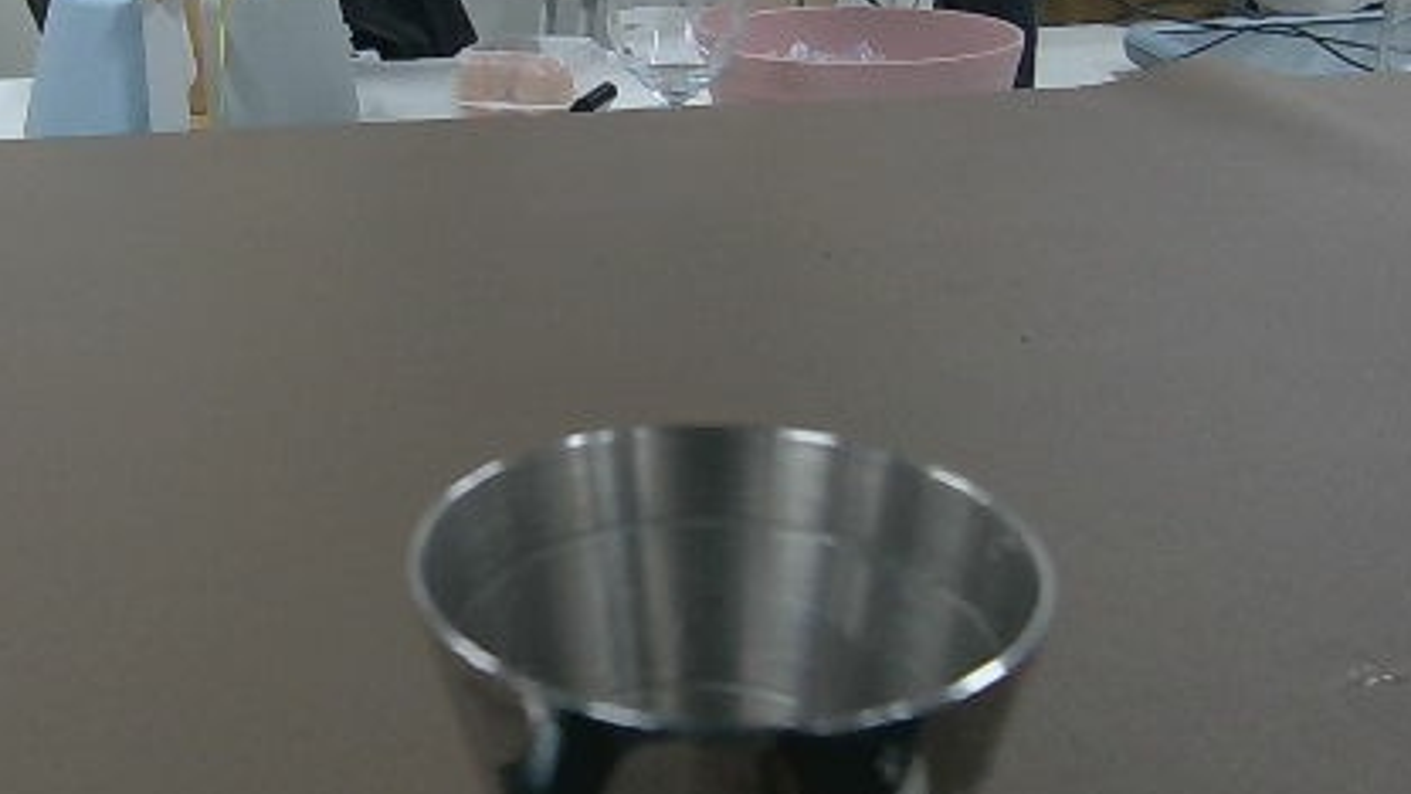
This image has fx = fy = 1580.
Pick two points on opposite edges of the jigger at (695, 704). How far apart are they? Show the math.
Actual span: about 3.8 cm
Opposite edges: (456, 704), (1009, 704)
Span in pixels = 1009 - 456 = 553 px
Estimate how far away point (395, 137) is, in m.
0.725
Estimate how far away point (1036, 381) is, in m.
0.433
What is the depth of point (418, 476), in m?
0.393
